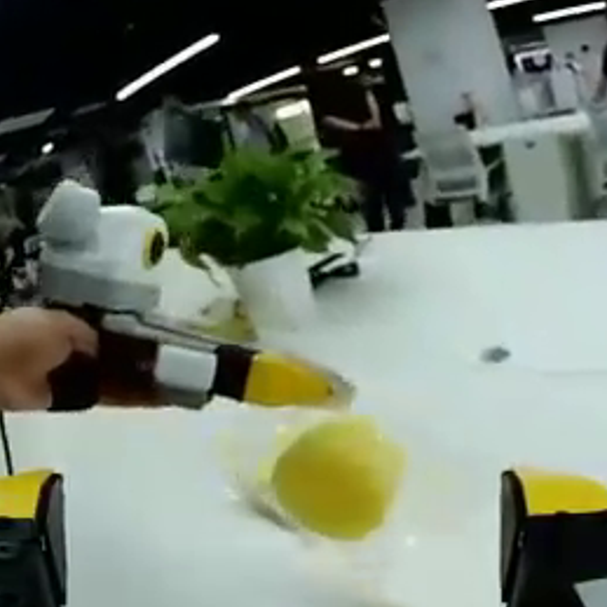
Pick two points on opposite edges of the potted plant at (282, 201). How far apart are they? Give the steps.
Real size ≈ 26.1 cm
Opposite edges: (223, 265), (322, 159)
Size in pixels = sqrt((322 - 223)^2 + (265 - 159)^2) = 145 px
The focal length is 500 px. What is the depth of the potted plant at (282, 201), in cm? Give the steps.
Depth = focal length * real size / size in pixels = 500 * 26.1 / 145 = 90.0 cm
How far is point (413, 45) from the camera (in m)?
5.33
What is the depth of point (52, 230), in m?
0.27
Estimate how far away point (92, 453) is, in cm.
60.9
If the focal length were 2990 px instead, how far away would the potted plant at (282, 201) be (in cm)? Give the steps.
Depth = focal length * real size / size in pixels = 2990 * 26.1 / 145 = 538.2 cm
